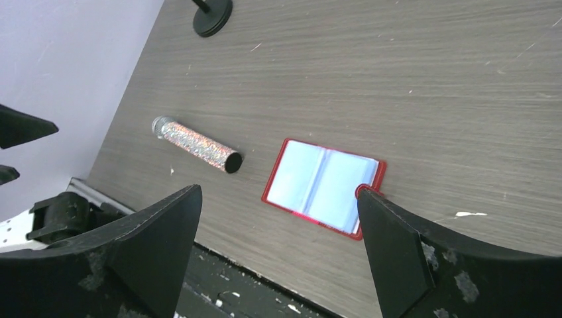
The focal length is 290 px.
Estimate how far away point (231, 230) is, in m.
0.450
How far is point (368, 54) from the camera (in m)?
0.417
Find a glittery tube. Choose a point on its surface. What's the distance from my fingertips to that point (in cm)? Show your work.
Where the fingertips would meet: pixel (276, 192), depth ≈ 14.9 cm
Glittery tube: pixel (219, 156), depth ≈ 45.8 cm
Ahead = object depth − fingertip depth = 45.8 − 14.9 = 30.9 cm
Right of the fingertips ≈ -9.7 cm
Down from the fingertips ≈ -2.3 cm
Total distance = √(ahead² + right² + down²) = √(30.9² + (-9.7)² + (-2.3)²) = 32.5 cm
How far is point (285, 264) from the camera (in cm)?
38.7
